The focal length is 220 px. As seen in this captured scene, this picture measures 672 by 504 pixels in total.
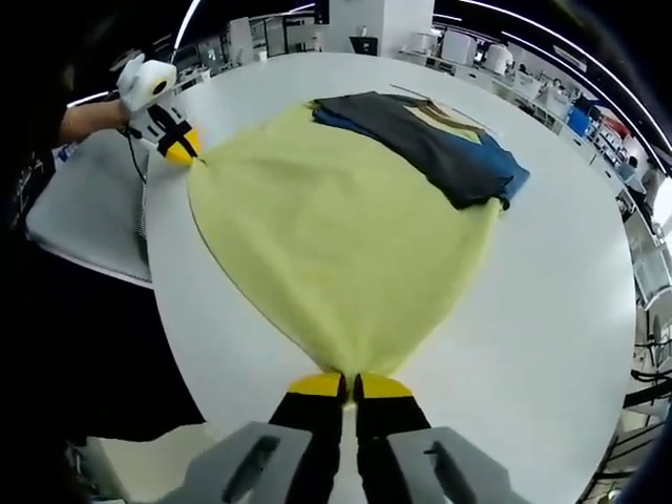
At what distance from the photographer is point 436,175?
200 millimetres

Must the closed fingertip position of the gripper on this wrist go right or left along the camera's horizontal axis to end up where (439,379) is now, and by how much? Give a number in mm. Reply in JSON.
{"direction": "right", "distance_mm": 45}

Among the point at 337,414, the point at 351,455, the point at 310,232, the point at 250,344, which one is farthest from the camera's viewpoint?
the point at 310,232

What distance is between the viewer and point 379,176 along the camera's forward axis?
0.651 feet

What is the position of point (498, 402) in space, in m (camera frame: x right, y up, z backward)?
(0.101, -0.089, -0.102)

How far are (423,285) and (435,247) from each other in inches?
1.37

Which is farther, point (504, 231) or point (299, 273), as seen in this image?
point (504, 231)

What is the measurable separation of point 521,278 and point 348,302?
0.150m

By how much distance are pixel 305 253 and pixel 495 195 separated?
0.626 ft

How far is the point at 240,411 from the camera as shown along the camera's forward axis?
104 mm

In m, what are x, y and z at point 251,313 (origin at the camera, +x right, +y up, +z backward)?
(-0.063, -0.029, -0.135)

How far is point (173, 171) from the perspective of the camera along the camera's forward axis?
0.228 m

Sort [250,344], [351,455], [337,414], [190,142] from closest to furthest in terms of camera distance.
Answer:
[337,414] → [351,455] → [250,344] → [190,142]

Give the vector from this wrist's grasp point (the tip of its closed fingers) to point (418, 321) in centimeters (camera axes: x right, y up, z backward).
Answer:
(3.3, 2.3, -0.4)

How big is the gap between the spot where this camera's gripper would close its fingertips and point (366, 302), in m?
0.035

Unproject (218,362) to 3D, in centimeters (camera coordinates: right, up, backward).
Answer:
(-8.4, -6.1, -11.8)

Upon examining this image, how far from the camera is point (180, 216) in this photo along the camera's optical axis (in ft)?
0.595

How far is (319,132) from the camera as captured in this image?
0.247m

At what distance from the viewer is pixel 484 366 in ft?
0.381

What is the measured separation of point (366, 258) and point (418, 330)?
5.7cm

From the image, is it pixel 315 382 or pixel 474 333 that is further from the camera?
pixel 474 333

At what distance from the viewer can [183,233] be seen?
6.70 inches

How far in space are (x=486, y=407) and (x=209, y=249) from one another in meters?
0.241

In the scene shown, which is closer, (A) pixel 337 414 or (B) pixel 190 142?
(A) pixel 337 414

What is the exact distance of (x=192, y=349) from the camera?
0.121 m

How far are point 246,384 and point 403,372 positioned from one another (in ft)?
0.314

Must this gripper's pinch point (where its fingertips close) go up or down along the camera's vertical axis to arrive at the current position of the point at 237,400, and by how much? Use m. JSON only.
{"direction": "down", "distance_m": 0.026}
